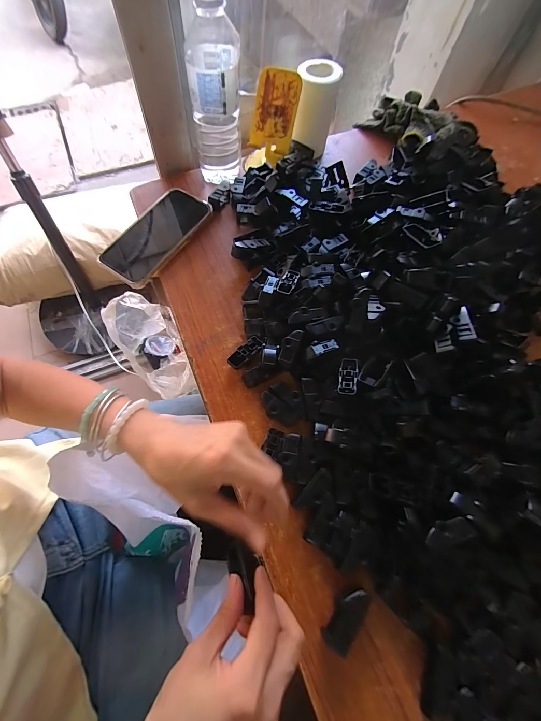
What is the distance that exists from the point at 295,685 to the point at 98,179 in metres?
1.852

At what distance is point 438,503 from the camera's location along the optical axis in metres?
0.296

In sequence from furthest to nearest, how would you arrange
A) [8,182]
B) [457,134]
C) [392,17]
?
[8,182]
[392,17]
[457,134]

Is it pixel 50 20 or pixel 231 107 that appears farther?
pixel 50 20

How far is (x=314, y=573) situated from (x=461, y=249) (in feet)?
1.327

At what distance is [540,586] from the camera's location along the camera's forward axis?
0.288 metres

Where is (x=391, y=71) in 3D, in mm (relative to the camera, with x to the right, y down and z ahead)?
(352, -860, 919)

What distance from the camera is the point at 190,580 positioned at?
27.4 cm

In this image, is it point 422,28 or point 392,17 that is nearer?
point 422,28

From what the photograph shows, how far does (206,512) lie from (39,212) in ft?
2.990

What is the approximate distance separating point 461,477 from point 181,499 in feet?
0.839

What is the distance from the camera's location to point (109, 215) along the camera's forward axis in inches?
42.51

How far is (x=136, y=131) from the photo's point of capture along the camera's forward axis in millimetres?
1455

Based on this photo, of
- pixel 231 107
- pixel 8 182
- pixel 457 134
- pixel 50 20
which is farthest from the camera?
pixel 50 20

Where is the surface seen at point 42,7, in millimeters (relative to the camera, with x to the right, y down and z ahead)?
(-1307, -2015, 1576)

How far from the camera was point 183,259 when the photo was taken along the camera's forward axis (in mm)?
420

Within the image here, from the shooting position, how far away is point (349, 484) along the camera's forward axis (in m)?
0.307

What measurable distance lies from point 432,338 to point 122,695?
50.4 cm

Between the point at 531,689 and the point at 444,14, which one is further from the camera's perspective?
the point at 444,14

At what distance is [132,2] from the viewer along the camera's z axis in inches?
14.86

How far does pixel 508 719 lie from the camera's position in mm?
253

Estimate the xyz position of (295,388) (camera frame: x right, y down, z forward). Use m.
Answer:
(0.025, 0.029, 0.340)

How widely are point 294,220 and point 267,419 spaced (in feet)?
0.919
